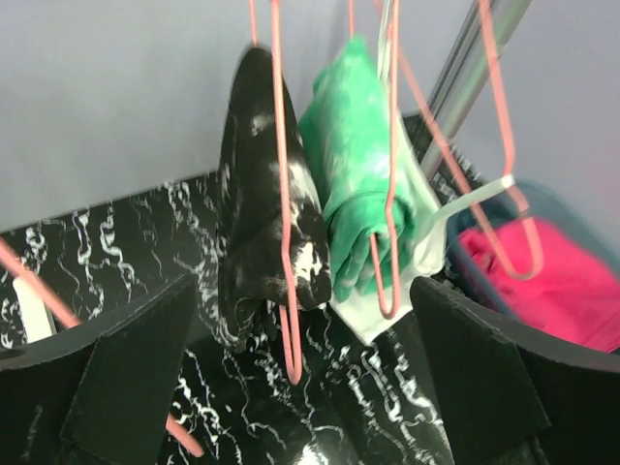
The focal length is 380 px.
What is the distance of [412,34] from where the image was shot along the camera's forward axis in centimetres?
69.5

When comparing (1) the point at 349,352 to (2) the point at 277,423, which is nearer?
(2) the point at 277,423

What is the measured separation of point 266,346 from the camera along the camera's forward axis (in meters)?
0.56

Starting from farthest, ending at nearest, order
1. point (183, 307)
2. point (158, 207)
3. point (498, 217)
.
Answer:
1. point (498, 217)
2. point (158, 207)
3. point (183, 307)

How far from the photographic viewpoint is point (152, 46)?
0.49 meters

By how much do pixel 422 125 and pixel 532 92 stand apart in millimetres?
244

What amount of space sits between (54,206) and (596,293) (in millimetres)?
901

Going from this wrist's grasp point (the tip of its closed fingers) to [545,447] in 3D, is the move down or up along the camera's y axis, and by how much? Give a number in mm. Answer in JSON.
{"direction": "down", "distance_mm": 19}

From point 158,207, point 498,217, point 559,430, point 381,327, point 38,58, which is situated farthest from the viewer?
point 498,217

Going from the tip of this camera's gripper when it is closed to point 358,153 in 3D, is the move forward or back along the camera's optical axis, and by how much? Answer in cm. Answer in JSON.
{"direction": "forward", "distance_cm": 17.9}

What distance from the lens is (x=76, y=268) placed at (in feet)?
1.94

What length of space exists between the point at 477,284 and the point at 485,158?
1.148 ft

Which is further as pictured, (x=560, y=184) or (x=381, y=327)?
(x=560, y=184)

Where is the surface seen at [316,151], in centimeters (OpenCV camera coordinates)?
(0.5, -8.7, 39.0)

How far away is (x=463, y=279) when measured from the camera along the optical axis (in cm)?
65.5

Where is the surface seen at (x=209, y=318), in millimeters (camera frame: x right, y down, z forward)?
(-155, 126, 576)

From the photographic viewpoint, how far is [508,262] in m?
0.61

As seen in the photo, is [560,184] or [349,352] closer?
[349,352]

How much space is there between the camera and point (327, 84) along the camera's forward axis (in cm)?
38.6

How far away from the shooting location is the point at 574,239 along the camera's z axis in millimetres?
670

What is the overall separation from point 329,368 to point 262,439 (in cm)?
13.3

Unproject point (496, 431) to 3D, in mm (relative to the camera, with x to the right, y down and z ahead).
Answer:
(41, 43, 82)

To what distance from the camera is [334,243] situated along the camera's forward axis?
0.34 meters

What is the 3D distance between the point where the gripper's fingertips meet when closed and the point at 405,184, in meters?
0.21

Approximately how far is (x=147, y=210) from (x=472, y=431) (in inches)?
26.19

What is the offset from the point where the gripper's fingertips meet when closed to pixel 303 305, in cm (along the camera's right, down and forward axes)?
(-0.3, 2.5, 9.0)

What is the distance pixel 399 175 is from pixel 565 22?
513 mm
